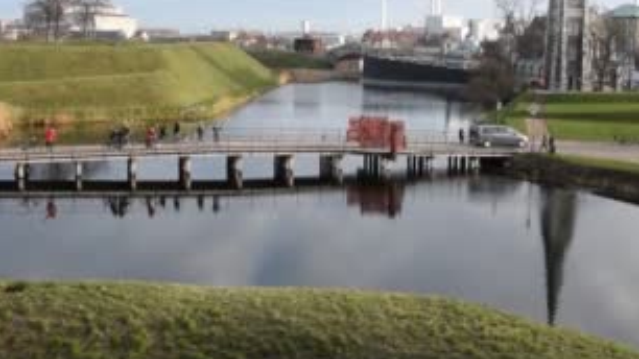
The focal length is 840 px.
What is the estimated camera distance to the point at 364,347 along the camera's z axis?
15313 mm

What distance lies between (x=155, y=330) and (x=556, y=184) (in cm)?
3032

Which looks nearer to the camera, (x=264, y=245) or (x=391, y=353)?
(x=391, y=353)

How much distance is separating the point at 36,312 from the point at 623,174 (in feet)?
101

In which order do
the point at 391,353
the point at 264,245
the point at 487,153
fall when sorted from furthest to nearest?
1. the point at 487,153
2. the point at 264,245
3. the point at 391,353

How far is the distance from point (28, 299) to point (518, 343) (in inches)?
380

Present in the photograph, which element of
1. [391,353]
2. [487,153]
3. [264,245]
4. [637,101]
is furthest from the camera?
[637,101]

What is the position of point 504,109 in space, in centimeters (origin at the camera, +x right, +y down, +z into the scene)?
(1636, -619, 7361)

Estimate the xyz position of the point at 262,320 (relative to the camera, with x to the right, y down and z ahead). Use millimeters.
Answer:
(-1100, 2714, 16418)

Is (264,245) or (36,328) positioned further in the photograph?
(264,245)

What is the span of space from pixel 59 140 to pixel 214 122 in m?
18.6

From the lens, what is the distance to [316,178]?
1760 inches

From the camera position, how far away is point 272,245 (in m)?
30.0

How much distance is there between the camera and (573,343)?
647 inches

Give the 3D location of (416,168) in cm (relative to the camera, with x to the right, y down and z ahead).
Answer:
(550, -66, 4730)

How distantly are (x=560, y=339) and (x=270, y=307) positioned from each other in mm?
5849

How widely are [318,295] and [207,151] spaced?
80.4 feet

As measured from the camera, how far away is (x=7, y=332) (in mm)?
15448

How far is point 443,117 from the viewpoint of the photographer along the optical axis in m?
78.5

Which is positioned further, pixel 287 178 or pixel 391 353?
pixel 287 178

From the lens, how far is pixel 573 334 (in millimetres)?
17390

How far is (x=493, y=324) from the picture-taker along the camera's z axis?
17340mm

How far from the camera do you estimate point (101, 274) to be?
85.2 ft
